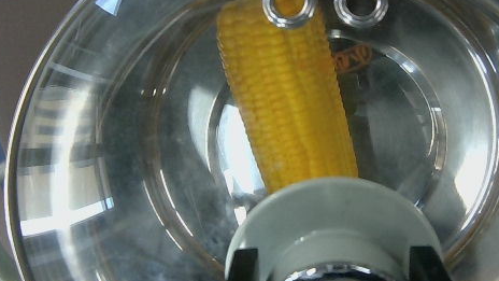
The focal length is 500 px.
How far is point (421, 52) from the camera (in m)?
0.265
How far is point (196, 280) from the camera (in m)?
0.246
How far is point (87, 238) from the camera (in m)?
0.205
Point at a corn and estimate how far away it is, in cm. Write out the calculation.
Location: (280, 69)
Opposite edges: (235, 99), (334, 75)
Span in the image = sqrt((334 - 235)^2 + (99 - 75)^2) = 102 px
Real span: about 4.7 cm
Depth = focal length * real span / span in the image = 500 * 4.7 / 102 = 23.0 cm
